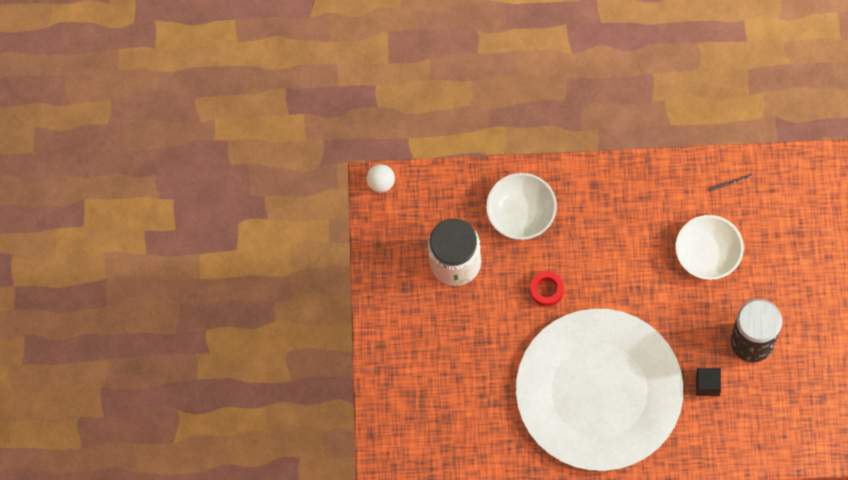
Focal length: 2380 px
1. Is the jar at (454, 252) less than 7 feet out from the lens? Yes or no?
no
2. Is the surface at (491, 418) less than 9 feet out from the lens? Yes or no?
no
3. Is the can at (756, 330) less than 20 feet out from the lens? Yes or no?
yes
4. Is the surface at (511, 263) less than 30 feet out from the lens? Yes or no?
yes
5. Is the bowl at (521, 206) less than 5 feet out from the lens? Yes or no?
no
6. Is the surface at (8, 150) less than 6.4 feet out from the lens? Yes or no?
no
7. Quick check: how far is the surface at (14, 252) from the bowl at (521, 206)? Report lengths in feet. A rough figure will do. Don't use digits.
four feet
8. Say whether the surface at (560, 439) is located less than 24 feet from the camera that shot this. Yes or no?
yes
